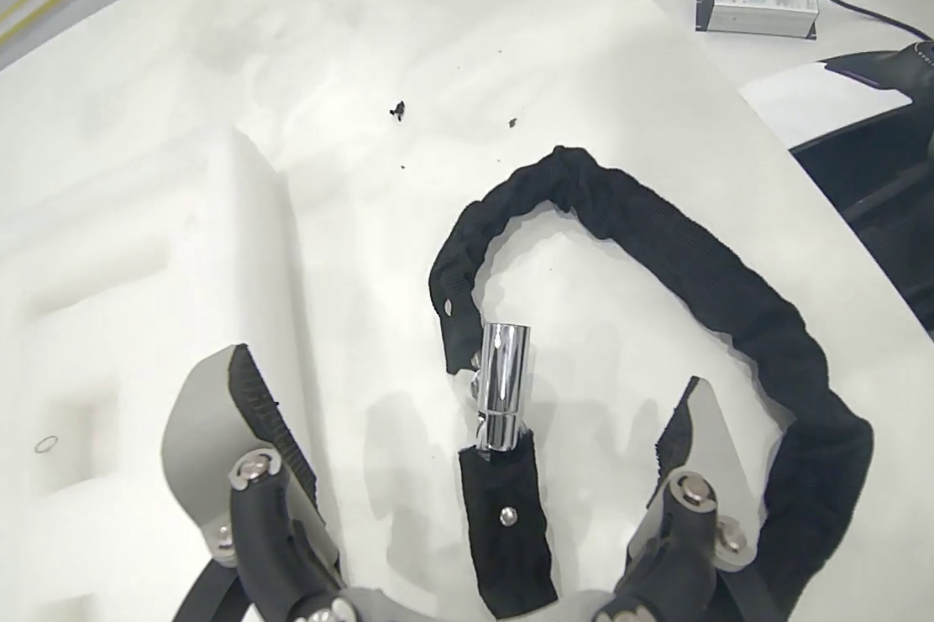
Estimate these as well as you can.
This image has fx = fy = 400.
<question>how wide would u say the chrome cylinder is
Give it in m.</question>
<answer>0.017</answer>
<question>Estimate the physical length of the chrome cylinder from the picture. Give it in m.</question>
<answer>0.047</answer>
